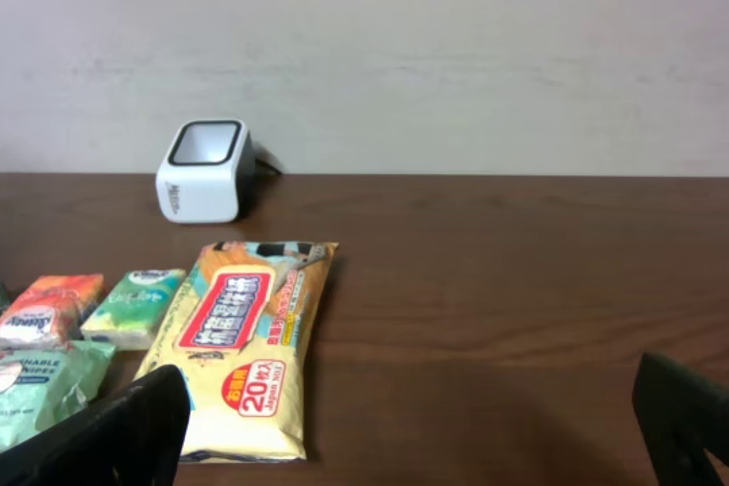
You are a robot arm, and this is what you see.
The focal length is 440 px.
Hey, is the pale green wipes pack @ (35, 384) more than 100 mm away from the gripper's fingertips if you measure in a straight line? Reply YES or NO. YES
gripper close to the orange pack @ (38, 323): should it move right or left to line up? left
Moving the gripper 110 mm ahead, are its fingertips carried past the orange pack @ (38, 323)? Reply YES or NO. NO
